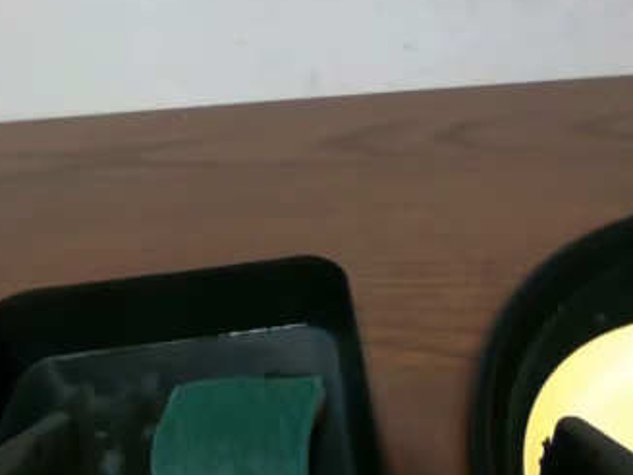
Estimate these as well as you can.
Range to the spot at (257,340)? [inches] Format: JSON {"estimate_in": 13.3}
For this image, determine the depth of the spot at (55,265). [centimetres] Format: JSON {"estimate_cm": 41.9}
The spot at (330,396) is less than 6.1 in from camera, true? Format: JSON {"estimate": false}
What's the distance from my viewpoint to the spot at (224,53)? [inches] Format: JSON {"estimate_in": 22.8}
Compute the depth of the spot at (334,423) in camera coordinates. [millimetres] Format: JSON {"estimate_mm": 286}
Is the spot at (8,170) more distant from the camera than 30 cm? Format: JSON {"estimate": true}
